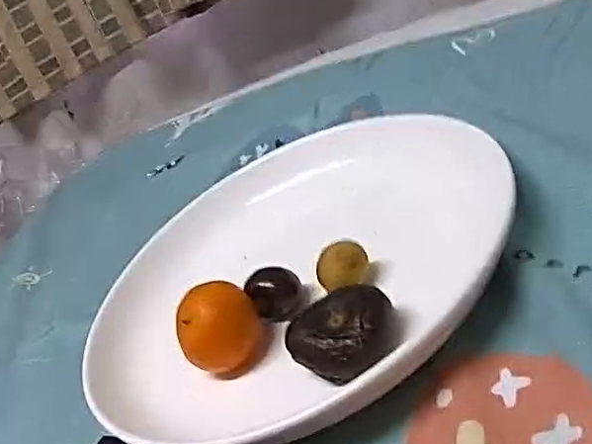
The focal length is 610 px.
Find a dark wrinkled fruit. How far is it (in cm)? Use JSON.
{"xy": [337, 337], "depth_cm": 25.2}
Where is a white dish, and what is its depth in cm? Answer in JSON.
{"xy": [425, 191], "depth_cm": 34.2}
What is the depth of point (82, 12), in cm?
108.9
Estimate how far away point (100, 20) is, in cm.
99.9
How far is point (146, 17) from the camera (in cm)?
98.4
